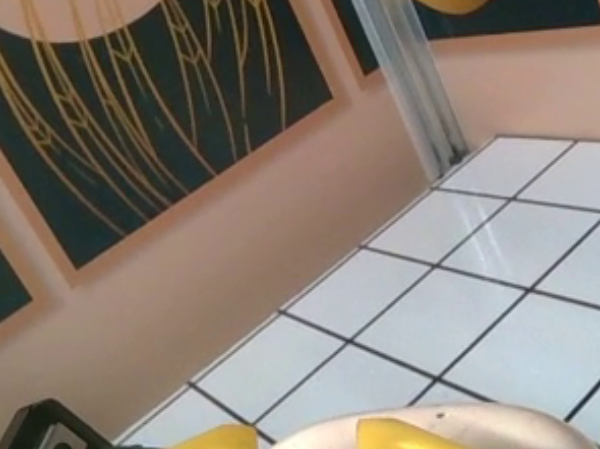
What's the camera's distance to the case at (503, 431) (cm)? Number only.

9.9

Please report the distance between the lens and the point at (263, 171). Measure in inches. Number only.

30.8

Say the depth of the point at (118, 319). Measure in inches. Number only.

28.3

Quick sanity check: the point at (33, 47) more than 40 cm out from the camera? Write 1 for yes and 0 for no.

1

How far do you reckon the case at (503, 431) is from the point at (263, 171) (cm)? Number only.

69.0

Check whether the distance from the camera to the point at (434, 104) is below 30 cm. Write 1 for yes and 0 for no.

0

